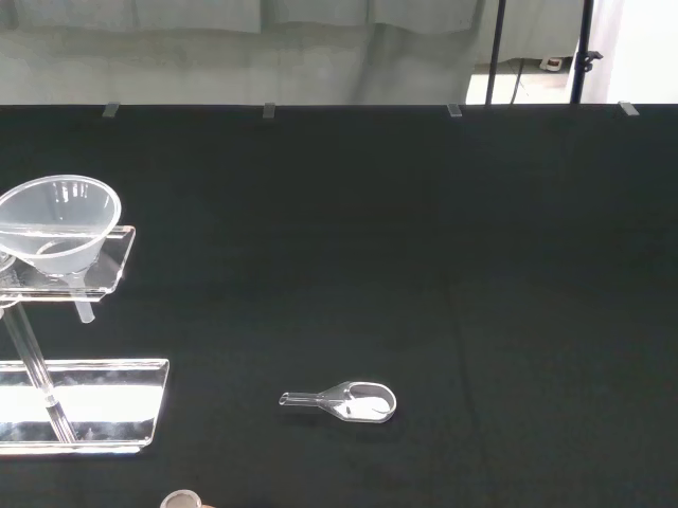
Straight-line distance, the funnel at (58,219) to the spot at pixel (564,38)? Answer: 1.887 metres
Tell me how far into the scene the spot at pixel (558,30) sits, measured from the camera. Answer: 1.999 metres
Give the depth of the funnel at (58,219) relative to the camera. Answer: 0.492 metres
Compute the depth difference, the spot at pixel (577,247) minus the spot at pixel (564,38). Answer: -1.239 metres
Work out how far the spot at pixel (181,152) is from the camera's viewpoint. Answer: 0.925 metres
